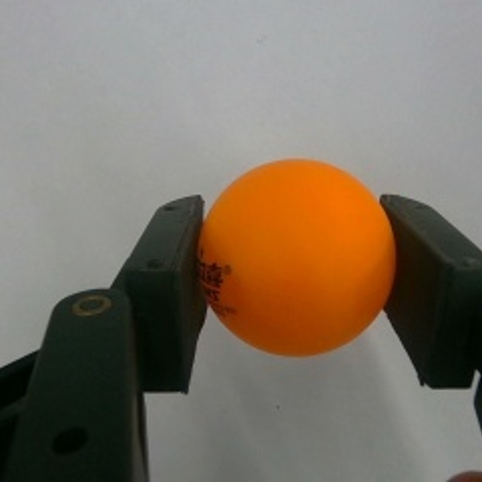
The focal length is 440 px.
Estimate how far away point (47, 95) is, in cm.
17.7
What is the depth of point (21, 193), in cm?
17.2
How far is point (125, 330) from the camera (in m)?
0.067
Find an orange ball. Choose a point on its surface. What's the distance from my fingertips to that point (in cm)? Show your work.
Where the fingertips would meet: at (294, 266), depth ≈ 11.2 cm
Orange ball: at (298, 235), depth ≈ 8.4 cm
Ahead = object depth - fingertip depth = 8.4 - 11.2 = -2.8 cm
Right of the fingertips ≈ -0.2 cm
Down from the fingertips ≈ -0.7 cm
Distance = sqrt(ahead^2 + right^2 + down^2) = sqrt((-2.8)^2 + (-0.2)^2 + (-0.7)^2) = 2.9 cm
